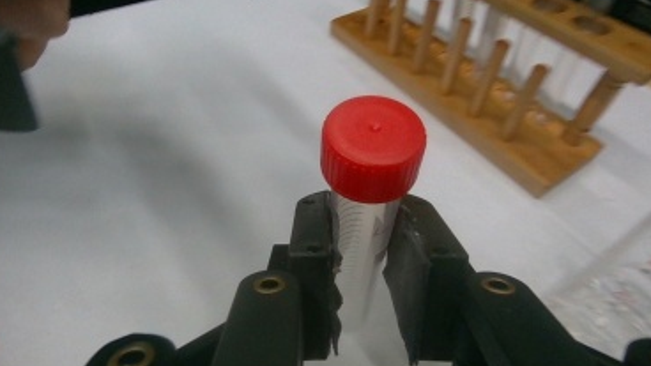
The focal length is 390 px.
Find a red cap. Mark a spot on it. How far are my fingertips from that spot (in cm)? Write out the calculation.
Where the fingertips would meet: at (353, 227), depth ≈ 11.2 cm
Red cap: at (374, 129), depth ≈ 6.2 cm
Ahead = object depth − fingertip depth = 6.2 − 11.2 = -5.0 cm
Right of the fingertips ≈ -0.1 cm
Down from the fingertips ≈ -1.9 cm
Straight-line distance = √(ahead² + right² + down²) = √((-5.0)² + (-0.1)² + (-1.9)²) = 5.3 cm
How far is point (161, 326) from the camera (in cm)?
19.9
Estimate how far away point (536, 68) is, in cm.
22.4
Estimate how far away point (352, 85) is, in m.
0.325
